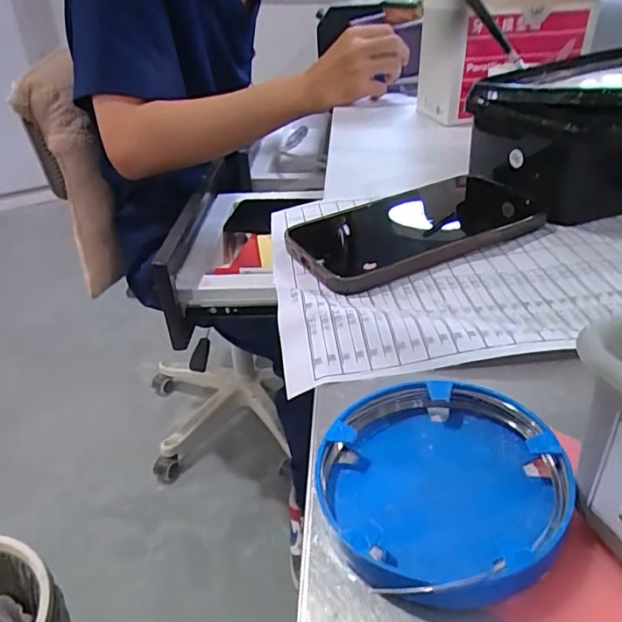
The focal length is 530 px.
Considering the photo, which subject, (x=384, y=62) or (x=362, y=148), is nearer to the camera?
(x=362, y=148)

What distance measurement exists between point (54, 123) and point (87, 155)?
0.091 m

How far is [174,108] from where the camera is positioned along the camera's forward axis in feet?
2.187

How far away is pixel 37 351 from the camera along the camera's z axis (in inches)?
69.32

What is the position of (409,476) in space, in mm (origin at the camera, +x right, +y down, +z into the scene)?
(34, 57, 183)

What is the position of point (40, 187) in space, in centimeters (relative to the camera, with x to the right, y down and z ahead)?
(-127.0, -58.3, 248.7)

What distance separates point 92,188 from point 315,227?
2.205ft

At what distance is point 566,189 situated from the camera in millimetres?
342

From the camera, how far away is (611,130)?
31.9 cm

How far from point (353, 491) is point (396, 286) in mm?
143

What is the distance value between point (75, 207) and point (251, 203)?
0.378 metres

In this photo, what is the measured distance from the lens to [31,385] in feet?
5.846

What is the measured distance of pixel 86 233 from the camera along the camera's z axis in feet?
3.194

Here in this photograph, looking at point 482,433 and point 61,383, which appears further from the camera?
point 61,383

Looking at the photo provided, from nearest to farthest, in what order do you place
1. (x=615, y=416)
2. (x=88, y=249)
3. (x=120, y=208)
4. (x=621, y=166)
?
(x=615, y=416) < (x=621, y=166) < (x=120, y=208) < (x=88, y=249)

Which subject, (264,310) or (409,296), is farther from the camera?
(264,310)

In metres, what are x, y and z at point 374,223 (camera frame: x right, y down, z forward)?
(0.045, -0.061, 0.371)

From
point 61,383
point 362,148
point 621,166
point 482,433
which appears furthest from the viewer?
point 61,383

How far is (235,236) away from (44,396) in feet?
4.629

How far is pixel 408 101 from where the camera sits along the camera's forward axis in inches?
26.23

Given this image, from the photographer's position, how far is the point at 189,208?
0.629 metres

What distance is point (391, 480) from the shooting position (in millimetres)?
183

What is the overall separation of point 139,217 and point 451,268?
2.347 feet
